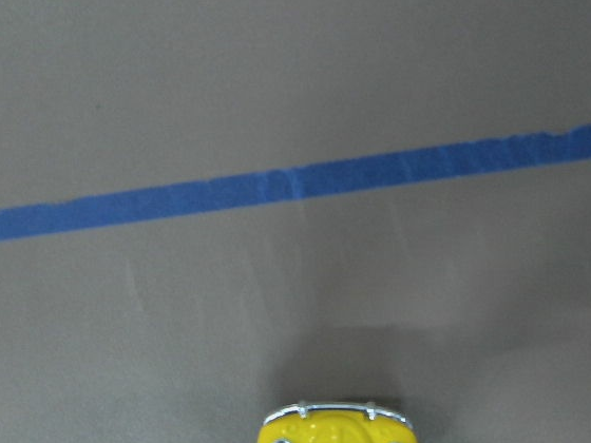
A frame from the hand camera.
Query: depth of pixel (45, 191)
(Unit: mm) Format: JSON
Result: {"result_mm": 155}
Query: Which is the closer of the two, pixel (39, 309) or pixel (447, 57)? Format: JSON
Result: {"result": "pixel (447, 57)"}
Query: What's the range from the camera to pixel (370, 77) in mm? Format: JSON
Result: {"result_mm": 143}
